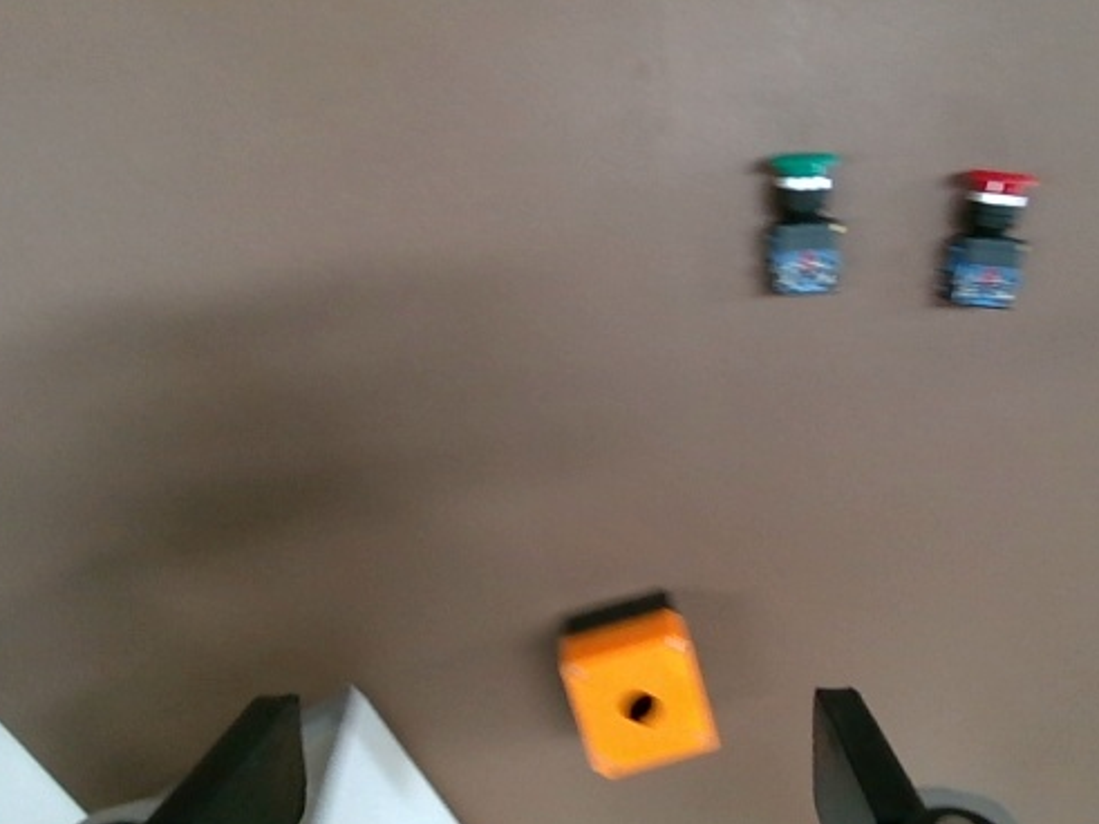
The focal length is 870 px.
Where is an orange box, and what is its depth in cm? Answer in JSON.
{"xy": [634, 684], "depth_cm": 50.6}
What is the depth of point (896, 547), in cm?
56.7
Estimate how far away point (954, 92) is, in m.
0.501
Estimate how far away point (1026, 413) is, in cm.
55.2
